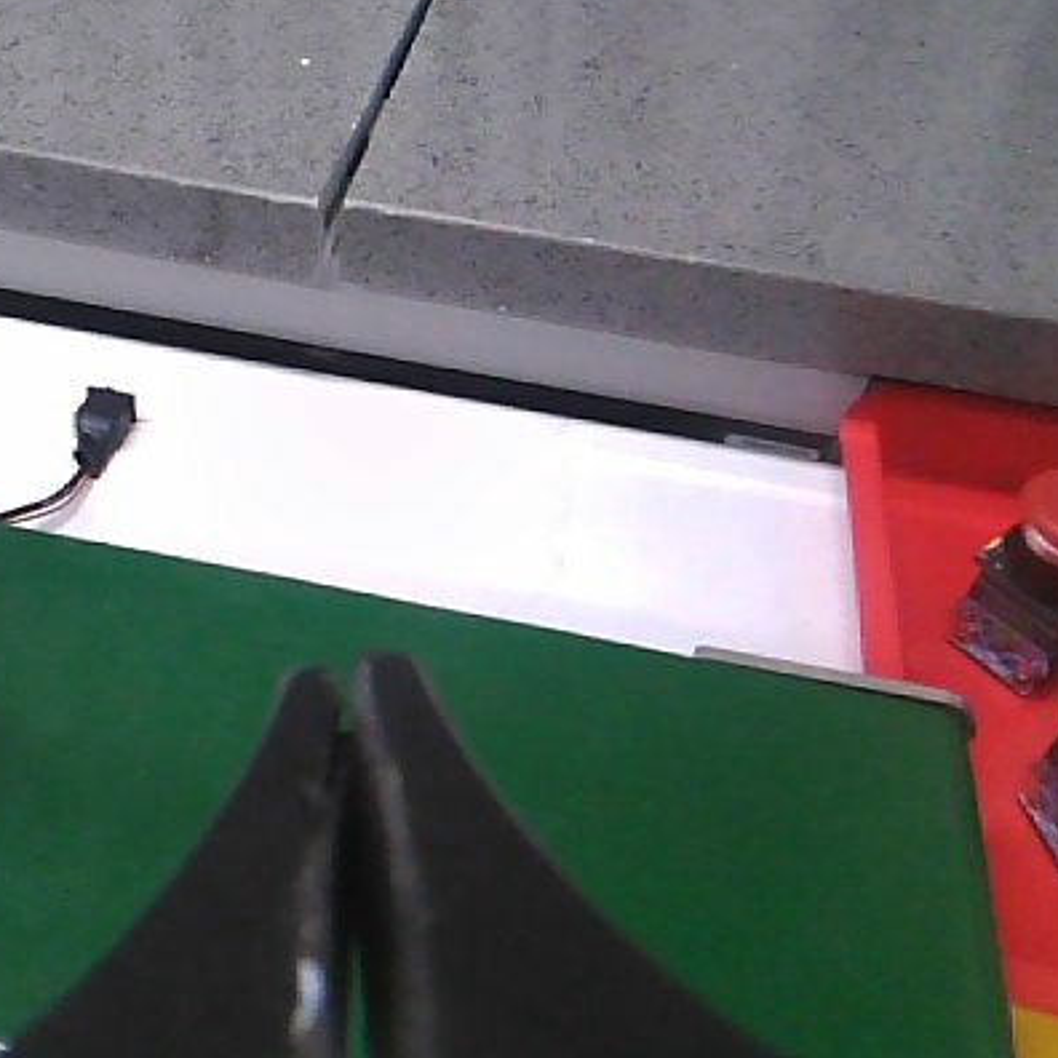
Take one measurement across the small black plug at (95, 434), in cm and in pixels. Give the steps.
True size ≈ 3.5 cm
Edge pixels: (79, 463), (120, 391)
Size in pixels = √((120 − 79)² + (463 − 391)²) = 83 px
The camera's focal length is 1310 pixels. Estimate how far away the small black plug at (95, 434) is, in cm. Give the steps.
Depth = focal length × true size / size in pixels = 1310 × 3.5 / 83 = 55.2 cm
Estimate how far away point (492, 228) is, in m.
0.500
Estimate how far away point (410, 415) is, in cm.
56.0
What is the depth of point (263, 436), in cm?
54.6
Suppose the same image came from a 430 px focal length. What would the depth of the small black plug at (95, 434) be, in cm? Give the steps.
Depth = focal length × true size / size in pixels = 430 × 3.5 / 83 = 18.1 cm
